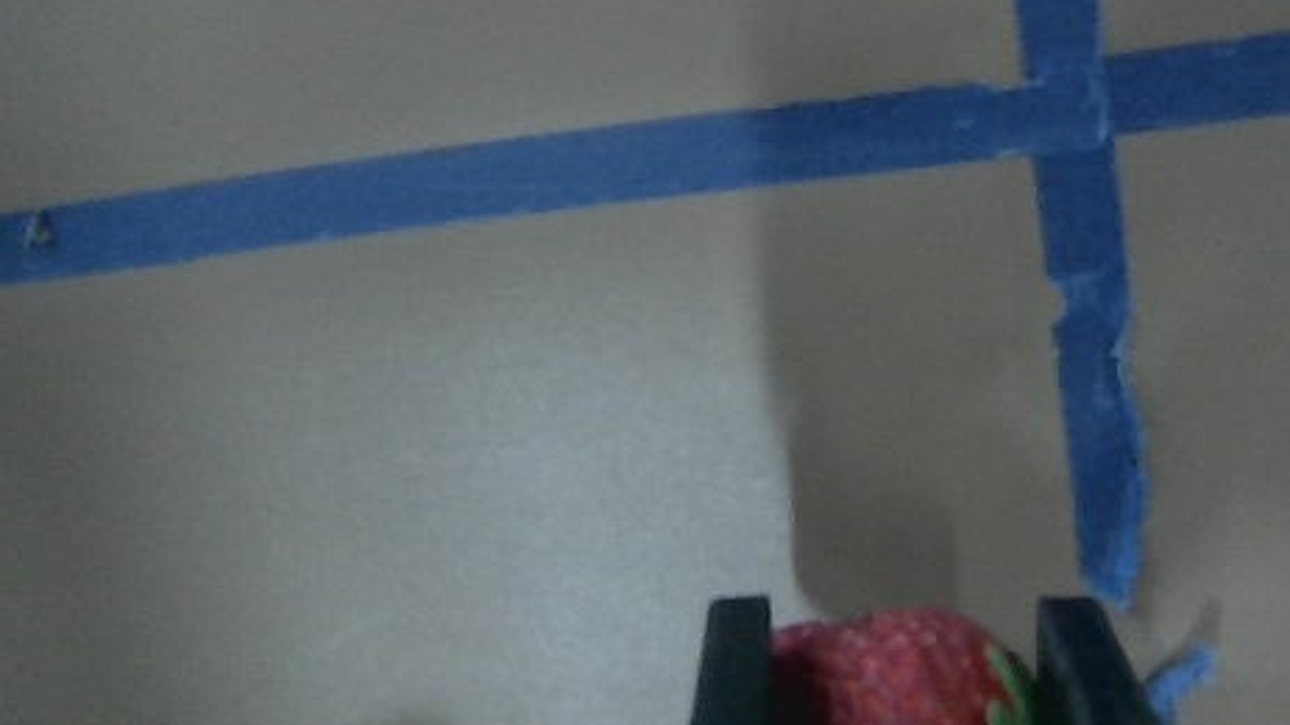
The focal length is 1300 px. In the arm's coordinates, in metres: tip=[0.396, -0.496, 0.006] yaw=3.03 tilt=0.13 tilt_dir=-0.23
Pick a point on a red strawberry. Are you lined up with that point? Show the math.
Red strawberry: pixel (904, 709)
Going straight down, the gripper lands at: (904, 679)
Error right in the image ≈ 0.002 m
Error up in the image ≈ 0.007 m (measured parallel to the ground, though from here the point appears below the landing spot)
Image right, in the arm's axes = (cos(yaw), sin(yaw)) = (cos(3.03), sin(3.03)) = (-0.994, 0.111)
Image up, in the arm's axes = (-sin(yaw), cos(yaw)) = (-0.111, -0.994)
Move = error right × image right + error up × image up = 0.002 × (-0.994, 0.111) + 0.007 × (-0.111, -0.994) = (-0.003, -0.007) m
New position = tip + move = (0.396, -0.496) + (-0.003, -0.007) = (0.393, -0.503) m
Length of the move = √((-0.003)² + (-0.007)²) = 0.008 m
Lined up (within 0.02 m)? 0.008 < 0.02, so yes
